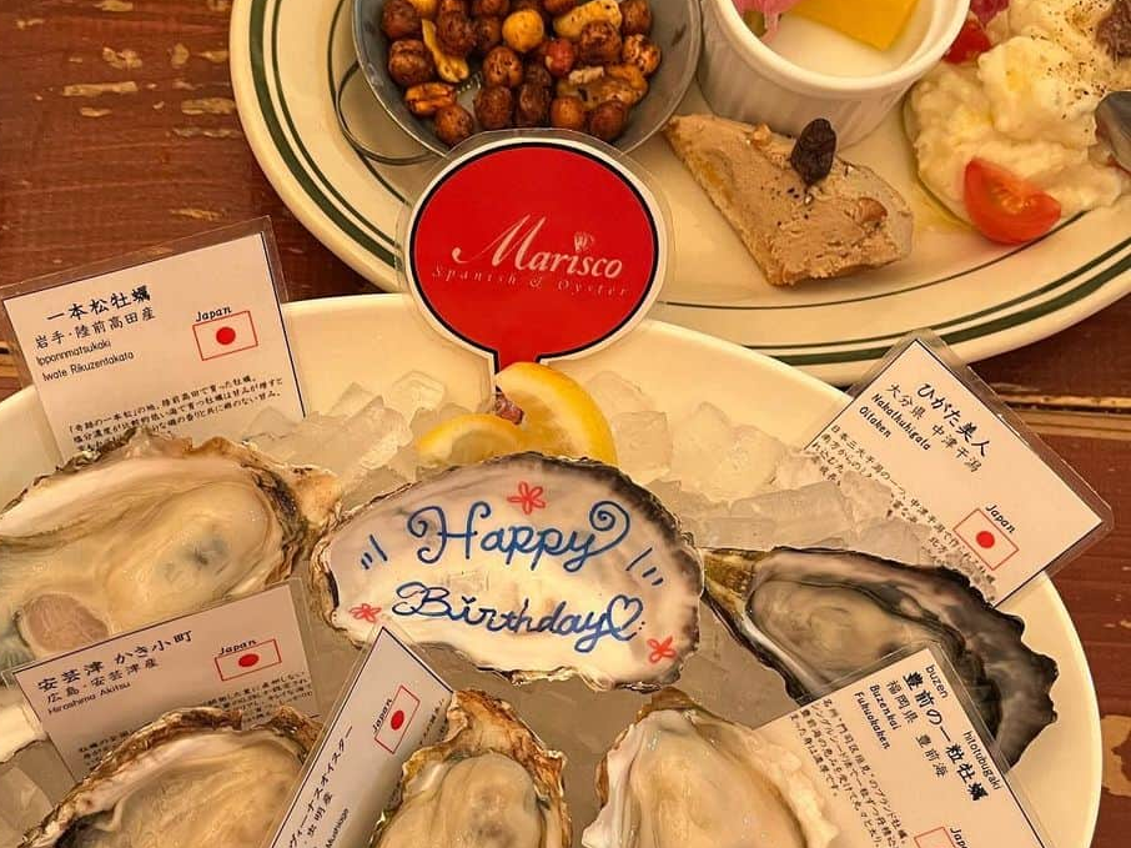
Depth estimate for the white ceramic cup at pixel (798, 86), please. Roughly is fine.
It's 53cm away.
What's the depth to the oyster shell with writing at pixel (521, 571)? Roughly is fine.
Depth: 43cm.
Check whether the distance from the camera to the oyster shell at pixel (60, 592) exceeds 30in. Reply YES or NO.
NO
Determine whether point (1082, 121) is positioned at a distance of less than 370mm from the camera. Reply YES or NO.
NO
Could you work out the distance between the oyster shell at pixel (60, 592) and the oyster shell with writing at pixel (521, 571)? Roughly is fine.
Looks like 12cm.
